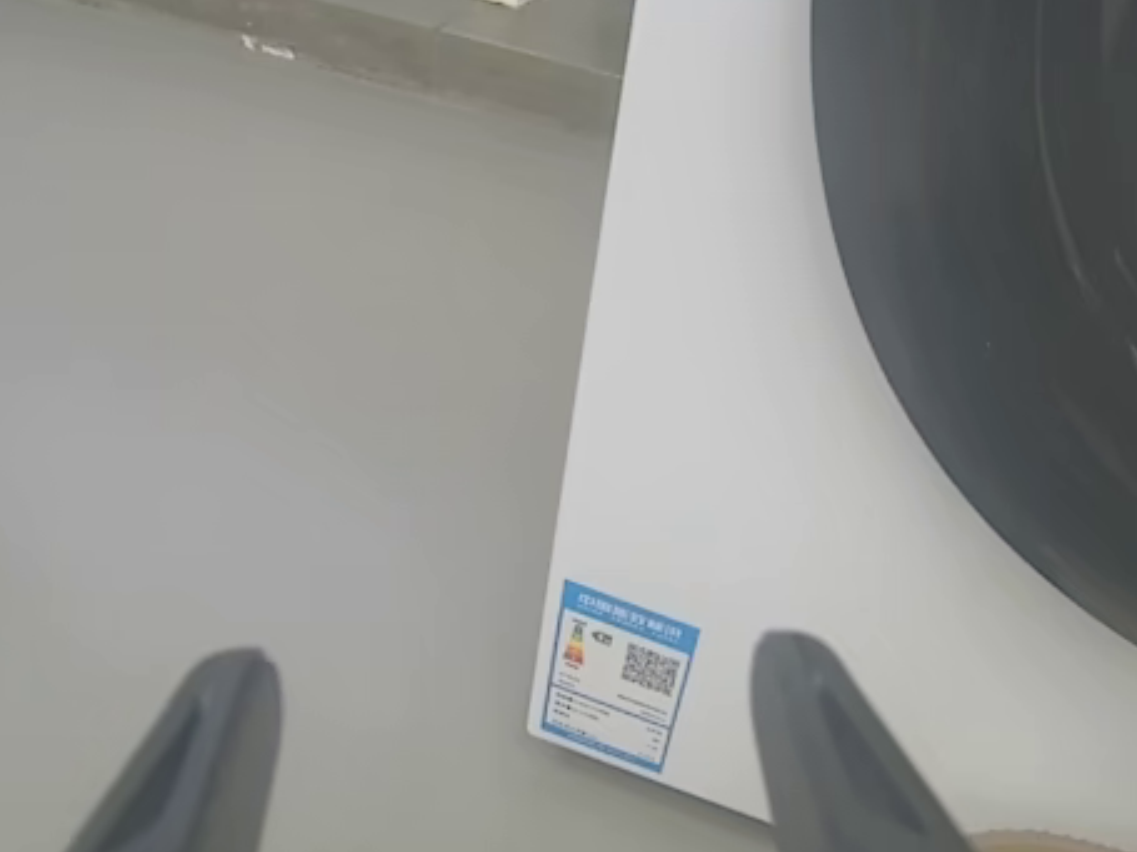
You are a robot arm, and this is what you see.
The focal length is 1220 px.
[request] how wide the small blue label is?
[reply] My estimate is 6.3 cm.
[request] How far back from the lens is the small blue label?
[reply] Its depth is about 56.6 cm.
